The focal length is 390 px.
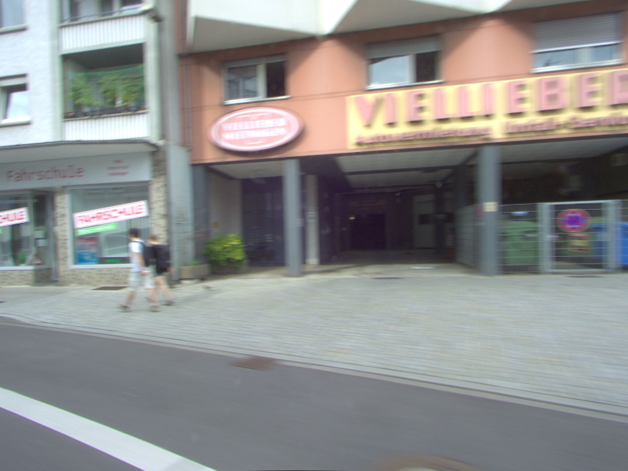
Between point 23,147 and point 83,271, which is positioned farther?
point 83,271

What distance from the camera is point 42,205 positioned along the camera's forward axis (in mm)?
12680

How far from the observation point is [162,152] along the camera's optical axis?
36.0 ft

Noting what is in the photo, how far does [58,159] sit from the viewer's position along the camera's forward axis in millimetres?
11451

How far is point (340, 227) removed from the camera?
24743mm

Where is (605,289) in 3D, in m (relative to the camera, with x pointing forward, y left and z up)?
(8.68, -6.32, -1.12)

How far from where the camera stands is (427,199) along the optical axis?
23782 mm

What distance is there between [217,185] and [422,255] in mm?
10532

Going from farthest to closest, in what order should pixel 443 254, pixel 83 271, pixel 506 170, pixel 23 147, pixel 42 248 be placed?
pixel 443 254 > pixel 506 170 > pixel 42 248 > pixel 83 271 > pixel 23 147

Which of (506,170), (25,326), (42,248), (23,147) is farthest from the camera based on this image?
(506,170)

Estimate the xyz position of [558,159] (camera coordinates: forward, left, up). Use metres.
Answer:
(14.15, -8.64, 2.56)

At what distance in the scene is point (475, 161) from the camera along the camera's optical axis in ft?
45.2

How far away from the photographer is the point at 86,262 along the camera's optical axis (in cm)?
1172

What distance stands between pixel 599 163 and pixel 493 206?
5462mm

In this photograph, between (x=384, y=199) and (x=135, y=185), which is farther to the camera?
(x=384, y=199)

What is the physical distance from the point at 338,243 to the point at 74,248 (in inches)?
555

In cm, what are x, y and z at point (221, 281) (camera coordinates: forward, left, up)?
(1125, 275, -130)

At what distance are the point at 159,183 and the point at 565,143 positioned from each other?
38.5ft

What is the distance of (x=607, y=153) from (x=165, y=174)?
1399cm

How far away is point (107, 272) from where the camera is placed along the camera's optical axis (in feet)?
37.0

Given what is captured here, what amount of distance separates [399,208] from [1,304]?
21447 mm

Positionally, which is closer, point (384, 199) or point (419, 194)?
point (419, 194)

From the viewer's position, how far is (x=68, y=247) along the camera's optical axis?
11404 millimetres
